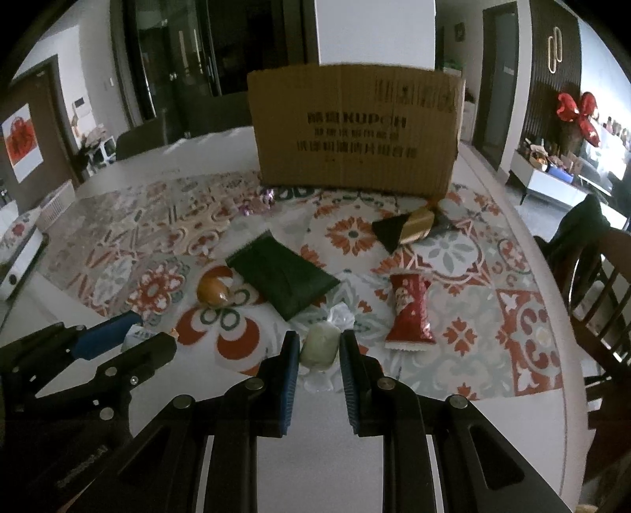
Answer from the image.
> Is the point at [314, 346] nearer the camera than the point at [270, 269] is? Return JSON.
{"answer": true}
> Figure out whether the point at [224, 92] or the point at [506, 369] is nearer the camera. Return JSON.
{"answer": "point at [506, 369]"}
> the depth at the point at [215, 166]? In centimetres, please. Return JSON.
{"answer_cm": 39.0}
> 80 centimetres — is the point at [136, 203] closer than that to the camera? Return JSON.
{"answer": true}
